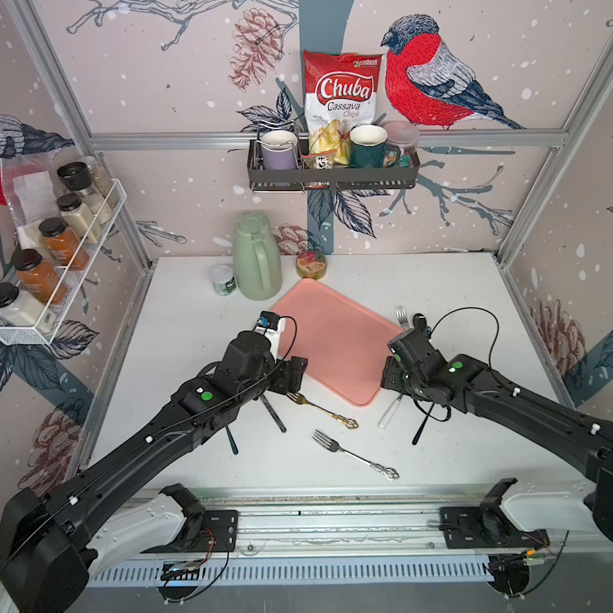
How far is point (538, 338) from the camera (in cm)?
109.3
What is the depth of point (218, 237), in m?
1.22
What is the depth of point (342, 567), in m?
0.71
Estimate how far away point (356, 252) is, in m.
1.25
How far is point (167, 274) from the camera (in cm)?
121.5
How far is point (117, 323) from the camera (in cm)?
113.0
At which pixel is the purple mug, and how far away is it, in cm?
(278, 148), 80.2 cm
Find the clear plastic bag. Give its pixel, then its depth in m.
(30, 181), 0.708 m
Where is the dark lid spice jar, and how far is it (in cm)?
(75, 176), 79.7 cm
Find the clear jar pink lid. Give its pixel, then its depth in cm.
(403, 138), 85.8 cm
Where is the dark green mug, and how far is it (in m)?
(368, 147), 0.807 m
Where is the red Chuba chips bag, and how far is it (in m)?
(345, 88), 0.806 m
